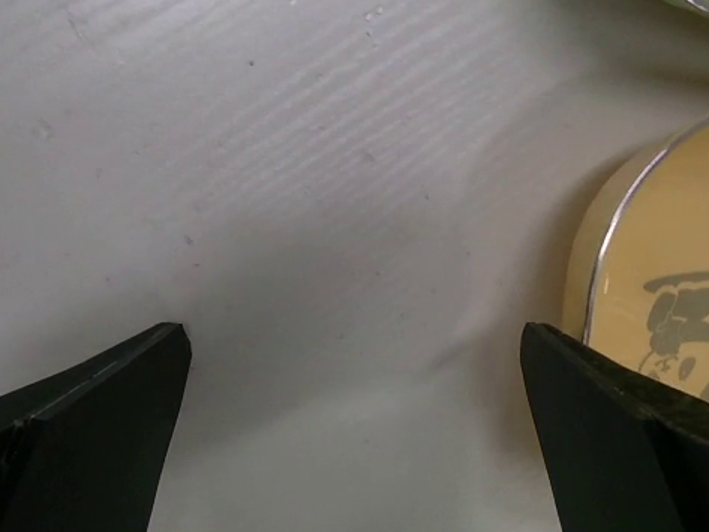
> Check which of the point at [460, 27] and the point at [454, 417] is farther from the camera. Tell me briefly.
My answer is the point at [454, 417].
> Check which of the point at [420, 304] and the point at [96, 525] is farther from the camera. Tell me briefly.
My answer is the point at [420, 304].
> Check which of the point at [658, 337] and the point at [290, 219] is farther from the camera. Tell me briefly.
My answer is the point at [658, 337].
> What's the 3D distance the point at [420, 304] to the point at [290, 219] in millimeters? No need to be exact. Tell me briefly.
The distance is about 43 millimeters.
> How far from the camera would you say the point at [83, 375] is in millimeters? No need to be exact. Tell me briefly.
That's 108 millimeters.
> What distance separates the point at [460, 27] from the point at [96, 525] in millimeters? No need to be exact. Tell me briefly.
About 136 millimeters, straight-line.
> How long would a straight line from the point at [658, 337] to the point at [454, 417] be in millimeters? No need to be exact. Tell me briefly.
It comes to 71 millimeters.
